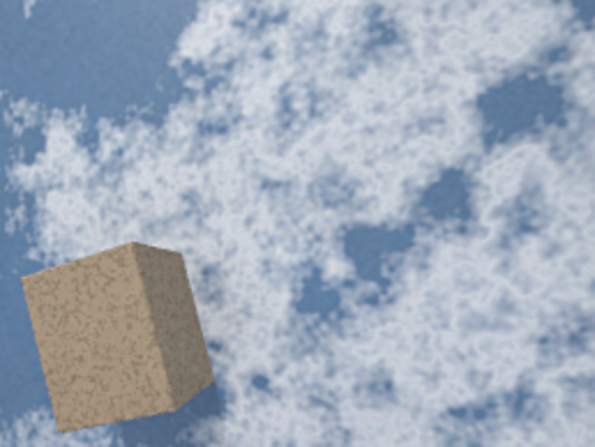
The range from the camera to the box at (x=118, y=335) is 165 mm.
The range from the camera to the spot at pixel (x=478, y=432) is 213 mm.
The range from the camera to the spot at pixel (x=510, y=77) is 234 mm.
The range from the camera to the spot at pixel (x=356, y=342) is 221 mm.
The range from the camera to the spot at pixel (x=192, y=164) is 239 mm.
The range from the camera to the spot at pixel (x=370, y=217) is 229 mm.
